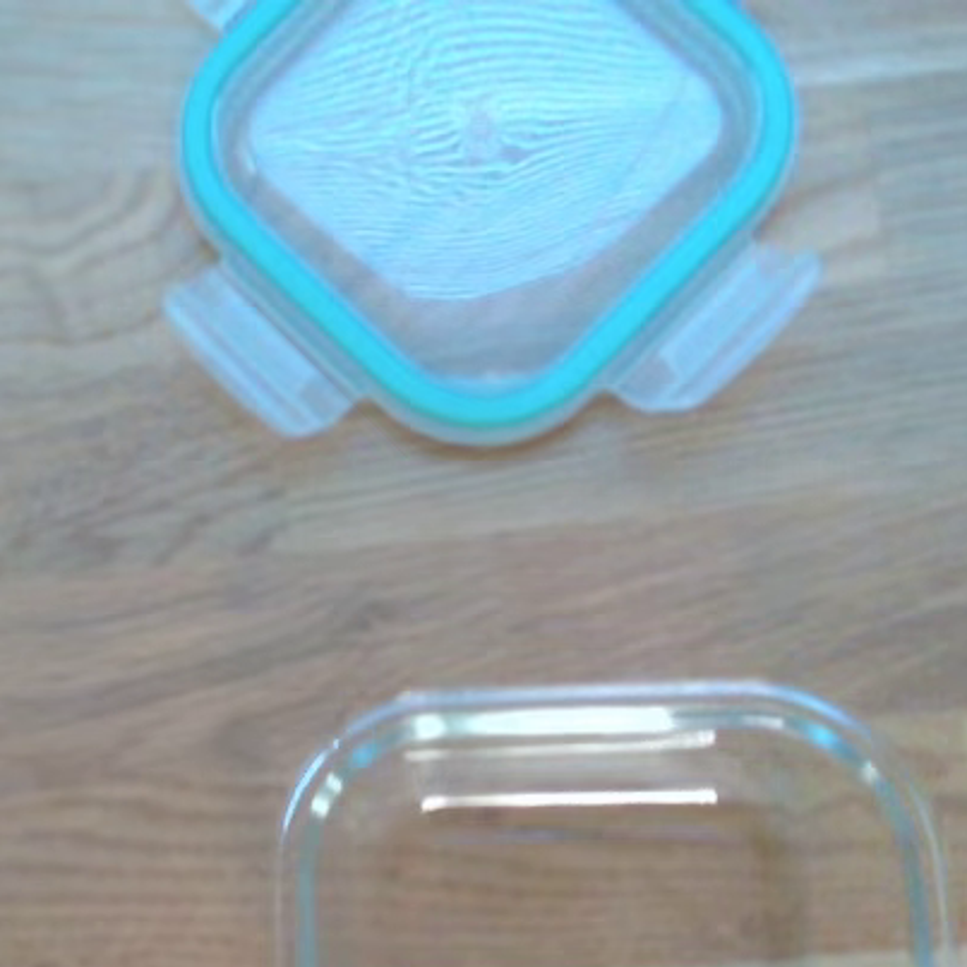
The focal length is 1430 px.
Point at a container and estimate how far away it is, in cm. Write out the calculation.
Position in the image: (478, 209)
Edge pixels: (200, 221), (759, 221)
Size in the image = 759 − 200 = 559 px
Physical size ≈ 13.6 cm
Distance = focal length × physical size ÷ size in the image = 1430 × 13.6 ÷ 559 = 34.8 cm
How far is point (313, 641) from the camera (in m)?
0.346
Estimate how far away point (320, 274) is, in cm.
36.1
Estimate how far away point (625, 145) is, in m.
0.361
